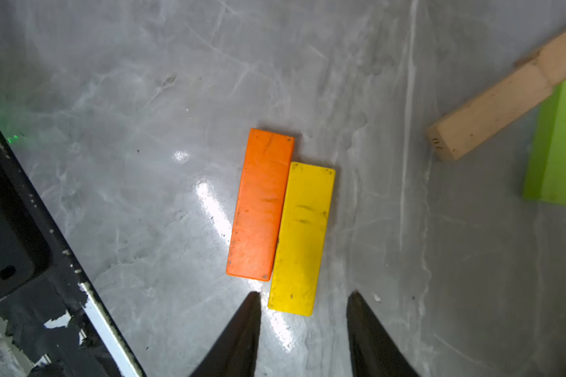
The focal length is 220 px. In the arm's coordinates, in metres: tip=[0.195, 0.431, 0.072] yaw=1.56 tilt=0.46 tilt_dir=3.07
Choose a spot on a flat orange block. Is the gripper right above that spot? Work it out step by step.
Flat orange block: pixel (261, 203)
Spot straight below the gripper: (301, 262)
Gap right in the image: about -0.025 m
Gap up in the image: about 0.035 m
Image right, in the arm's axes = (cos(yaw), sin(yaw)) = (cos(1.56), sin(1.56)) = (0.011, 1.000)
Image up, in the arm's axes = (-sin(yaw), cos(yaw)) = (-1.000, 0.011)
Move = gap right * image right + gap up * image up = -0.025 * (0.011, 1.000) + 0.035 * (-1.000, 0.011) = (-0.035, -0.025) m
Goal = tip + move = (0.195, 0.431) + (-0.035, -0.025) = (0.160, 0.406) m
Distance to move = sqrt((-0.035)^2 + (-0.025)^2) = 0.043 m
Lined up (within 0.02 m)? 0.043 >= 0.02, so no
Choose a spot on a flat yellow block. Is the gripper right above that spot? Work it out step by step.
Flat yellow block: pixel (302, 234)
Spot straight below the gripper: (301, 262)
Gap right in the image: about 0.001 m
Gap up in the image: about 0.017 m
Image right, in the arm's axes = (cos(yaw), sin(yaw)) = (cos(1.56), sin(1.56)) = (0.011, 1.000)
Image up, in the arm's axes = (-sin(yaw), cos(yaw)) = (-1.000, 0.011)
Move = gap right * image right + gap up * image up = 0.001 * (0.011, 1.000) + 0.017 * (-1.000, 0.011) = (-0.017, 0.001) m
Goal = tip + move = (0.195, 0.431) + (-0.017, 0.001) = (0.178, 0.432) m
Distance to move = sqrt((-0.017)^2 + 0.001^2) = 0.017 m
Lined up (within 0.02 m)? 0.017 < 0.02, so yes
